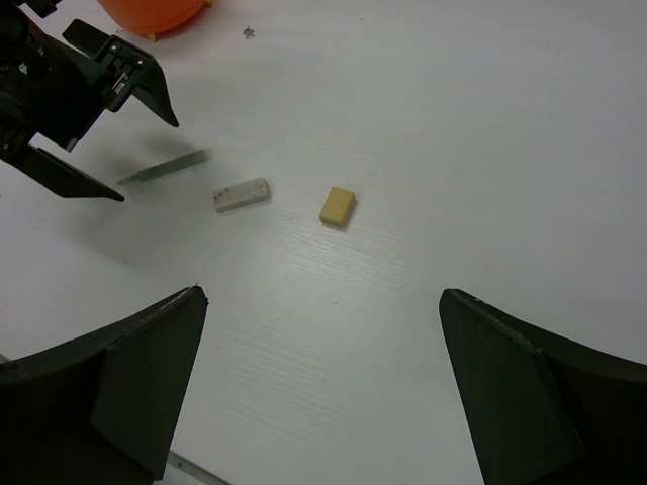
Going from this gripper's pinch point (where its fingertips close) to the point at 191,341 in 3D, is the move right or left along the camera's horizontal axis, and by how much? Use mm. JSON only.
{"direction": "left", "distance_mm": 44}

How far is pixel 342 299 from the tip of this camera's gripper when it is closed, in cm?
18.1

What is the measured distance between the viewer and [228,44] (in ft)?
1.59

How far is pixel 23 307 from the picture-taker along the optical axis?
0.39 metres

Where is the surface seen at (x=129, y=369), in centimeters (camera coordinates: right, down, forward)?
(-4.5, 3.1, 9.5)

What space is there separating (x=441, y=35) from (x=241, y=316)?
0.36 meters

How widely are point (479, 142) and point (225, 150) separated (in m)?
0.25

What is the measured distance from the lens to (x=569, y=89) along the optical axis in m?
0.36

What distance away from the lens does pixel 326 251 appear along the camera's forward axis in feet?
1.14

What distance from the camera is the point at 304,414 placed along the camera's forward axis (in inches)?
11.69

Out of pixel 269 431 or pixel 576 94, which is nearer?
pixel 269 431

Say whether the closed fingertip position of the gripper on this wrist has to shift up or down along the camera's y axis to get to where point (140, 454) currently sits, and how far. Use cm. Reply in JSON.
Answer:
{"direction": "down", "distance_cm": 3.3}

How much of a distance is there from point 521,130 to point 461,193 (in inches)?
3.32

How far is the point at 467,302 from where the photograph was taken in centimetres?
12.2

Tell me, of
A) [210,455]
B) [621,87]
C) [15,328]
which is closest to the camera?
[210,455]

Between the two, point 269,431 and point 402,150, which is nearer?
point 269,431

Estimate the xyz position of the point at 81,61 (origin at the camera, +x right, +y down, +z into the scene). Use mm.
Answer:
(-197, -149, 325)

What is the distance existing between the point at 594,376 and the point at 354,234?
11.27 inches

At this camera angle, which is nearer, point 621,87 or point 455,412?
point 455,412

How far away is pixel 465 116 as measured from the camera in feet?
1.23

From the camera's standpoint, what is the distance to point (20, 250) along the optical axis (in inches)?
16.44

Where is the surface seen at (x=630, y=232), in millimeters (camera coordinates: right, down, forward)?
(239, -6, 303)

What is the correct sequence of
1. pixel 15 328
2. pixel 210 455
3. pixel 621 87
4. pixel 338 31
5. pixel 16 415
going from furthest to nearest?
1. pixel 338 31
2. pixel 15 328
3. pixel 621 87
4. pixel 210 455
5. pixel 16 415

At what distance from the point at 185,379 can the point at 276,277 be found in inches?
8.50

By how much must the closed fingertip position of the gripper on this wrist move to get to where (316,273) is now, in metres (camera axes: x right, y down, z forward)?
(-0.003, 0.007, 0.192)

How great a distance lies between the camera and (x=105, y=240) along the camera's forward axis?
399 millimetres

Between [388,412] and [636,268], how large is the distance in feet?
0.70
